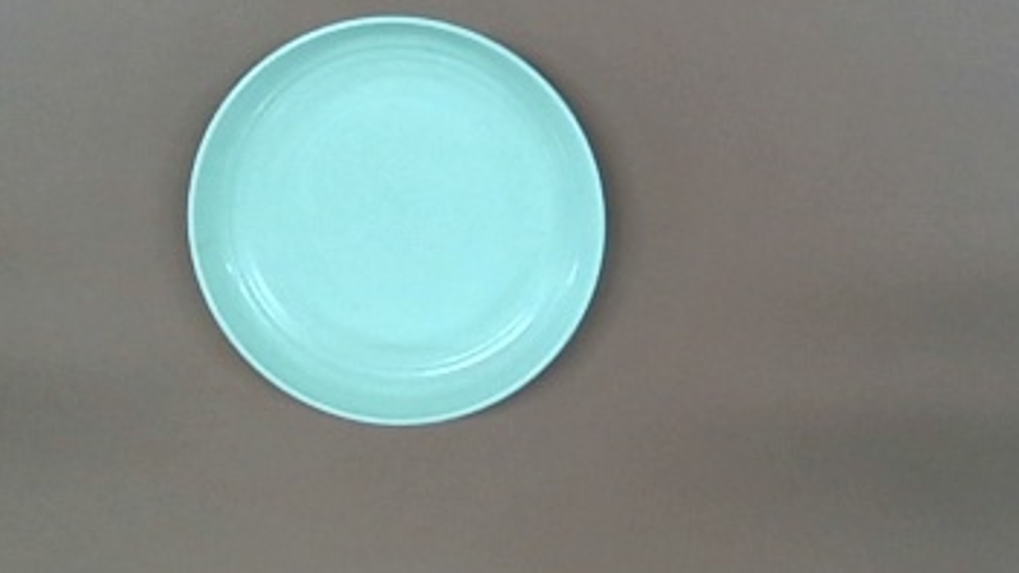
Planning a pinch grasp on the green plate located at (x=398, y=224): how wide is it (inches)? Best guess: 7.9 in.
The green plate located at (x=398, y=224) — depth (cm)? Somewhere near 55.3 cm.
